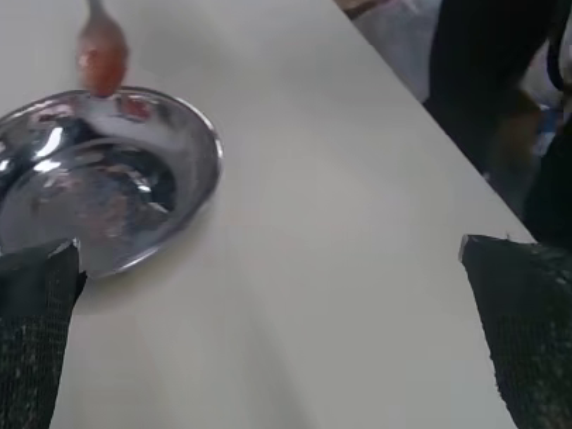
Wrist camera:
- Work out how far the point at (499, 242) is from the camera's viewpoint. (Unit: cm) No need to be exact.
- 9 centimeters
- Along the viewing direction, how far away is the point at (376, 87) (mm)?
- 337 millimeters
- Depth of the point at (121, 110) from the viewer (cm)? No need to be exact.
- 29 centimeters
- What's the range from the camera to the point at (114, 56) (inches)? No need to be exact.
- 10 inches
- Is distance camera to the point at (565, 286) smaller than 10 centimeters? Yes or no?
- yes
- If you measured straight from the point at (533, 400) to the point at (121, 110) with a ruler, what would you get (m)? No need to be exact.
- 0.25 meters
